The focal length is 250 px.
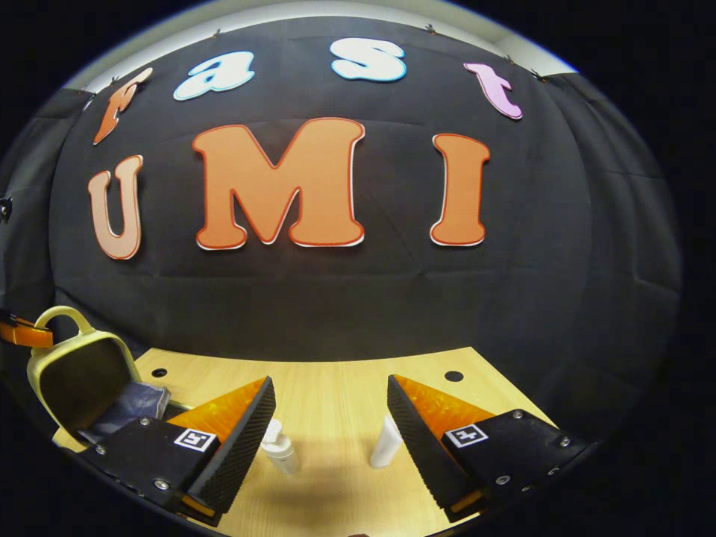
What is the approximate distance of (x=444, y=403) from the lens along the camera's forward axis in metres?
0.102

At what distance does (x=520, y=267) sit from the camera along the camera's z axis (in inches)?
23.81

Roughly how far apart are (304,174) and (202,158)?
230 mm

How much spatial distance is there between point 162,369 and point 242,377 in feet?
0.900

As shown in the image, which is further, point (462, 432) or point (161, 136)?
point (161, 136)

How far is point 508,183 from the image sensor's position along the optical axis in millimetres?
510

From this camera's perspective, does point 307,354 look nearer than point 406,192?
No

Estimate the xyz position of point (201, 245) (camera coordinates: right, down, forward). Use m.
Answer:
(-0.338, -0.062, 0.446)

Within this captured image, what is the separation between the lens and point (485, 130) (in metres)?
0.457

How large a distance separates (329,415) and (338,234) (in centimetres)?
44.6

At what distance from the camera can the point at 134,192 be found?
0.362 meters

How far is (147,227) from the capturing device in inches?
15.88

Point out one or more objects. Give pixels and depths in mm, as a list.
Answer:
- tube (385, 441): 255 mm
- pale wooden table (330, 388): 533 mm
- pump bottle (280, 450): 211 mm

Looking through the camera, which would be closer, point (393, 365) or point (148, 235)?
point (148, 235)

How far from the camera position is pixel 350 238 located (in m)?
0.496

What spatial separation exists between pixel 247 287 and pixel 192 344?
0.310m

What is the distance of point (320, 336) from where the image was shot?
59.6 cm

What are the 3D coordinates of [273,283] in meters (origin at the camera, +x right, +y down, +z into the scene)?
(-0.188, 0.038, 0.513)
